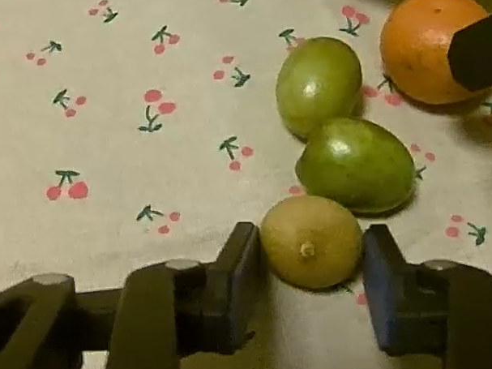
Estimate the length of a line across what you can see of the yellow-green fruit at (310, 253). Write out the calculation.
True span ≈ 2.4 cm
Edge pixels: (310, 195), (310, 289)
Span in the image = 289 - 195 = 94 px
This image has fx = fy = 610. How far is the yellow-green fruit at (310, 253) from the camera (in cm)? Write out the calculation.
Distance from the camera = focal length × true span / span in the image = 610 × 2.4 / 94 = 15.6 cm
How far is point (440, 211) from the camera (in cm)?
18.1
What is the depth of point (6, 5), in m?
0.229
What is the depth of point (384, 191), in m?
0.169
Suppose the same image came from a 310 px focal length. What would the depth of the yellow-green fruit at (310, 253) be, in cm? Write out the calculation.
Distance from the camera = focal length × true span / span in the image = 310 × 2.4 / 94 = 7.9 cm
